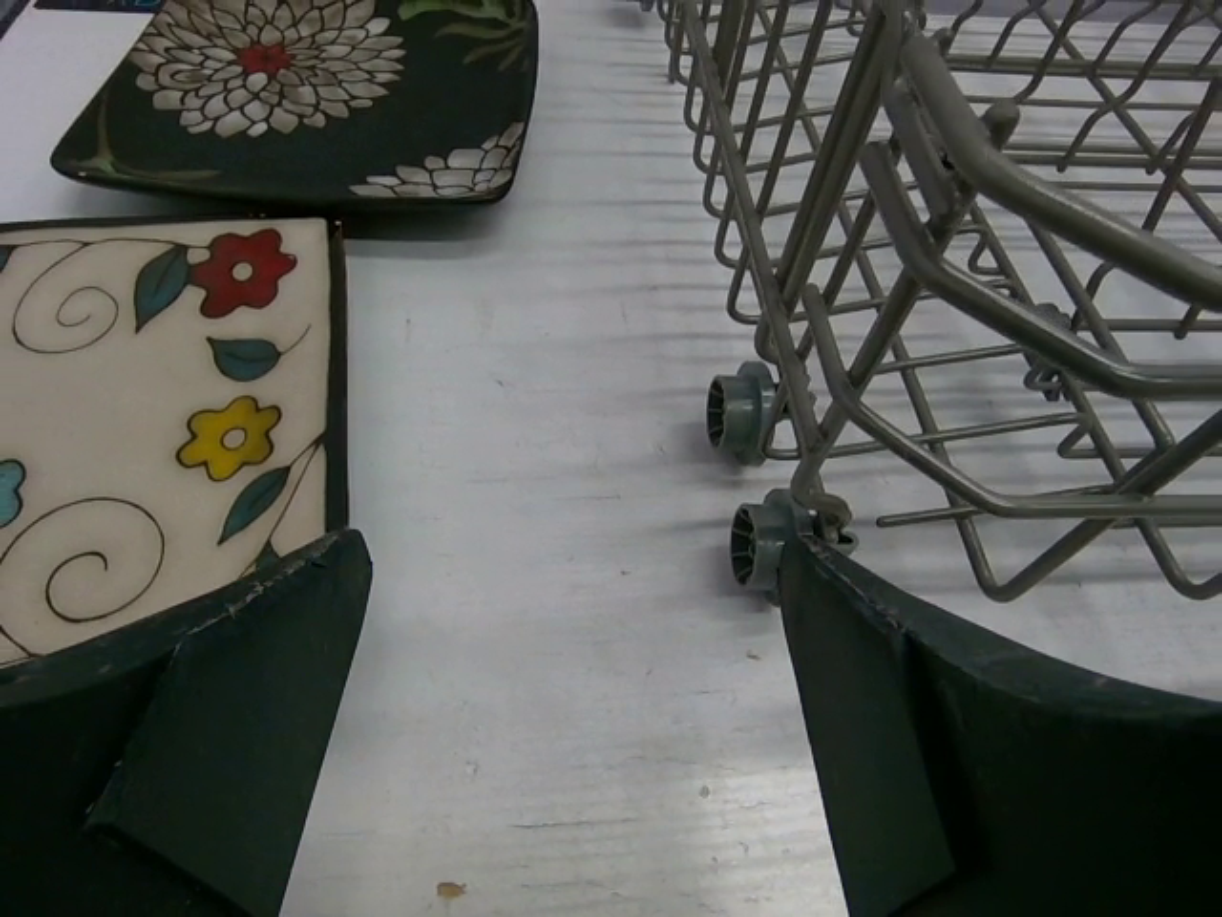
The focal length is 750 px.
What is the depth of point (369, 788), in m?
0.20
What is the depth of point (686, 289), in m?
0.32
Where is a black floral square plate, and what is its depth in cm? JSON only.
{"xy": [337, 106], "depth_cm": 36.7}
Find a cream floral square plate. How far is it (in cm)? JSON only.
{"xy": [172, 352], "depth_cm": 26.9}
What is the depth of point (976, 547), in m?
0.21
